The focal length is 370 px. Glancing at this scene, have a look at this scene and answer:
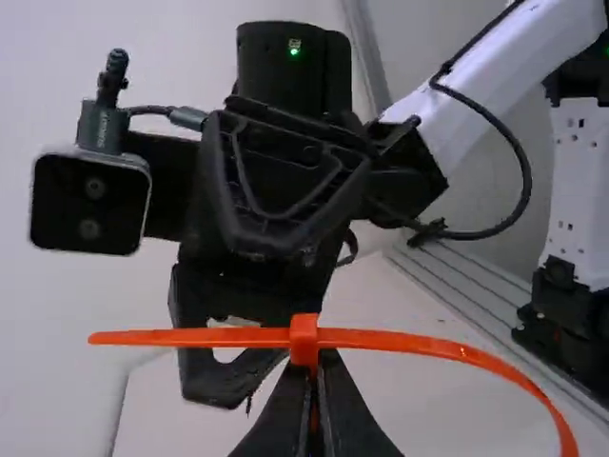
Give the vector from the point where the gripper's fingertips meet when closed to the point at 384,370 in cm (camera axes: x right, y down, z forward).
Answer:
(12.1, 20.0, 53.0)

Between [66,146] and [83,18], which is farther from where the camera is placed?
[83,18]

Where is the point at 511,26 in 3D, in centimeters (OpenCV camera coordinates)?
(14.9, -15.5, 27.6)

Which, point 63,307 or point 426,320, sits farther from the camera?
point 63,307

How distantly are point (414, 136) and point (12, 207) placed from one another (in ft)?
2.574

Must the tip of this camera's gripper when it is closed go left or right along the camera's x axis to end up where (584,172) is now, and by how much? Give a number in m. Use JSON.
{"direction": "right", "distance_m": 0.263}

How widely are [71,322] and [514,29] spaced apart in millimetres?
885

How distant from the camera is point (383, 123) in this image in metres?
0.284

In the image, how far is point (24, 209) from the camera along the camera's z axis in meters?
0.714

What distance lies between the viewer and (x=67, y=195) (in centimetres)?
15.0

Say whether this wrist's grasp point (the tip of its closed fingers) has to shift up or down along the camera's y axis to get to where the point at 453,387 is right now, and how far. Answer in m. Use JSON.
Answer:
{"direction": "down", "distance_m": 0.199}

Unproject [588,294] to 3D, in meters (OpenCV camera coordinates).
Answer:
(0.289, 0.066, 0.385)

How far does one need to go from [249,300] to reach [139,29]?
0.715 meters

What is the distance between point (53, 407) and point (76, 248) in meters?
0.620

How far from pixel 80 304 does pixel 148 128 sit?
16.21 inches

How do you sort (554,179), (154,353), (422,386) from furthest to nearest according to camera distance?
(154,353) > (422,386) > (554,179)

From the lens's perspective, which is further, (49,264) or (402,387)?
(49,264)

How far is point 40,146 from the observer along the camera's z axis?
686 mm

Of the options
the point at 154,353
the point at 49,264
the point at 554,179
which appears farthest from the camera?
the point at 154,353

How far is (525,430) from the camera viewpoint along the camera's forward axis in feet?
1.527

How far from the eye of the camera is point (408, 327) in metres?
0.693

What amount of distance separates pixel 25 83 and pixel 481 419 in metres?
0.911

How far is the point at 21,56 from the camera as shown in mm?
637

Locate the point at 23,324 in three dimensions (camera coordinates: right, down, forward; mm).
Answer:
(-495, 158, 629)

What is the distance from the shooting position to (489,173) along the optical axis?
1000mm

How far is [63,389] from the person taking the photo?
2.128 ft

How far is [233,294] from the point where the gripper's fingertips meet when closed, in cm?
7.3
